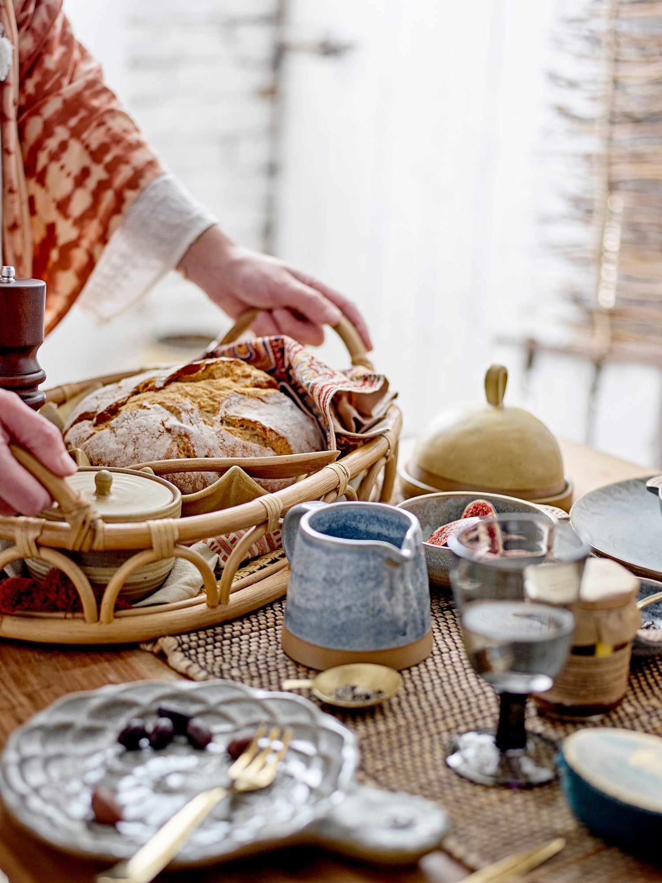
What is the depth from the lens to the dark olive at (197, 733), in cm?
62.3
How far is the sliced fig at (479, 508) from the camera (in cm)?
99.6
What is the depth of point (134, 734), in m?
0.617
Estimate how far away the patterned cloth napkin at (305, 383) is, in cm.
117.3
